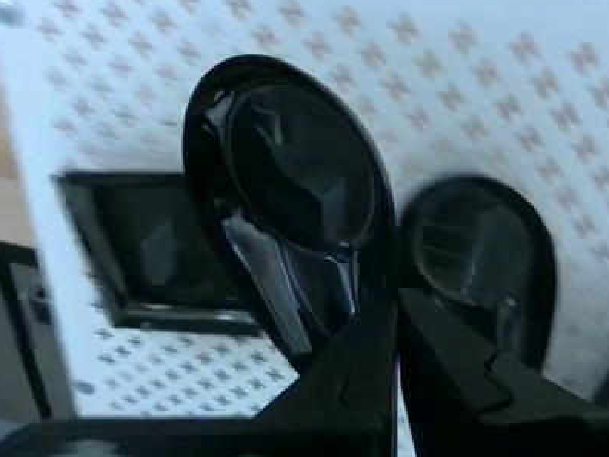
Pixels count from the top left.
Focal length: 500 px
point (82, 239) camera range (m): 0.183
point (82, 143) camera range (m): 0.184
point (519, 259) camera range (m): 0.145
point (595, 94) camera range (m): 0.126
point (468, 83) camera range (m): 0.135
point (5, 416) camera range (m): 0.608
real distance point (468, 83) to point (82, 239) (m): 0.139
